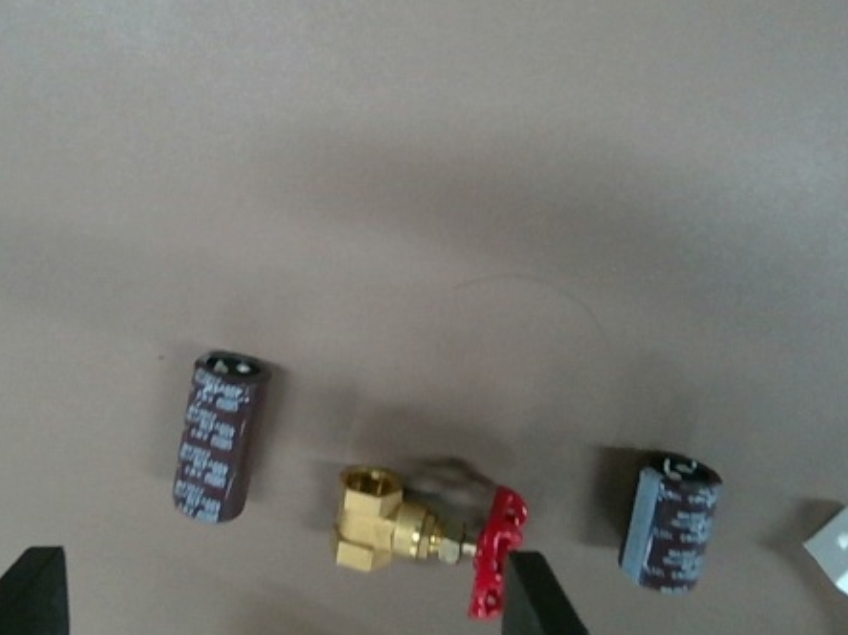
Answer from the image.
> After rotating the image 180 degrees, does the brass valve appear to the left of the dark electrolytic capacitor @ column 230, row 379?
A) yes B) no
A)
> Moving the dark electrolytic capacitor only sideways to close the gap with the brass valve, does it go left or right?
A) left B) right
B)
